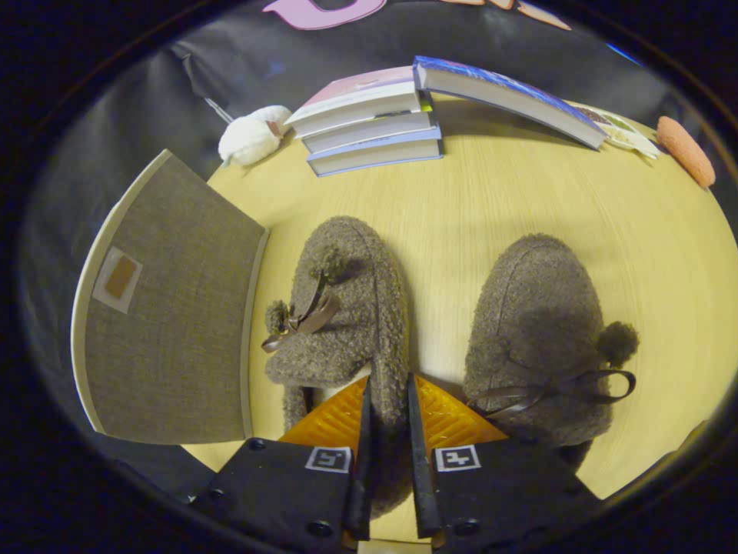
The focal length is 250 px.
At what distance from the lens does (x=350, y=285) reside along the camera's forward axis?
14.6 centimetres

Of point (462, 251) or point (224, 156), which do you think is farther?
point (224, 156)

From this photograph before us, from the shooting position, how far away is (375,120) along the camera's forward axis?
0.23 m

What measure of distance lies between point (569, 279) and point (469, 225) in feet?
0.37

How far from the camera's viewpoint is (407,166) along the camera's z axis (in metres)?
0.26

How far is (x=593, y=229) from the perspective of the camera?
0.15 metres

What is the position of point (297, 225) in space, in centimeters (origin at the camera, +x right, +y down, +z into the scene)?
(-8.2, -6.8, 27.5)

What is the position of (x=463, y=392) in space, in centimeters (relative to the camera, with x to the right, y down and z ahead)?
(6.1, 8.9, 14.3)

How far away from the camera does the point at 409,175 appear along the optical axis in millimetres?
253

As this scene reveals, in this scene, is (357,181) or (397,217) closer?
(397,217)

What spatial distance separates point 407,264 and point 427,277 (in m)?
0.02

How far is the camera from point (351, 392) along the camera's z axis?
0.384 feet

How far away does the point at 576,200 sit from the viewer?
173 mm

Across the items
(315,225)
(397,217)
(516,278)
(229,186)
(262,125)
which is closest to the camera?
(516,278)

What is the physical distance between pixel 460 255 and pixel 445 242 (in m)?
0.02

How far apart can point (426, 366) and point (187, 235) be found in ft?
0.73

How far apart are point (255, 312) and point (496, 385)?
0.23 metres

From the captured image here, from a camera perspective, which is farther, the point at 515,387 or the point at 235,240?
the point at 235,240

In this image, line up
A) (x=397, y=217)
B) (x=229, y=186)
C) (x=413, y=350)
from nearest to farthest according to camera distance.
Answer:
1. (x=413, y=350)
2. (x=397, y=217)
3. (x=229, y=186)

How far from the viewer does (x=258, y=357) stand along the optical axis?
0.700 ft

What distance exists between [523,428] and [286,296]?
22.0cm

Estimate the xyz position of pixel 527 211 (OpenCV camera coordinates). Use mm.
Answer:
(140, -70, 187)

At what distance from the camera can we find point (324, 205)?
0.28m
